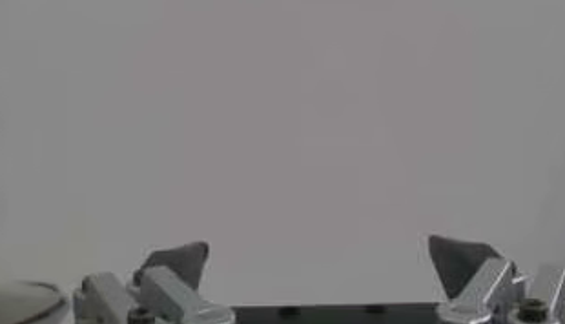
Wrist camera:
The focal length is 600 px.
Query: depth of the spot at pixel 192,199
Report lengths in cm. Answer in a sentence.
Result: From where the picture was taken, the spot at pixel 192,199 is about 58.4 centimetres away.
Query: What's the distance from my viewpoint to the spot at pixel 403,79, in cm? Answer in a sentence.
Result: The estimated depth of the spot at pixel 403,79 from the camera is 58.8 centimetres.
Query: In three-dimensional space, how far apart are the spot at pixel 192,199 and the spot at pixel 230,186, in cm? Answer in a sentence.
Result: The segment joining the spot at pixel 192,199 and the spot at pixel 230,186 has a length of 3.9 centimetres.
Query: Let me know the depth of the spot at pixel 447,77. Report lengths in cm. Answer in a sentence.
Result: The depth of the spot at pixel 447,77 is 59.1 centimetres.
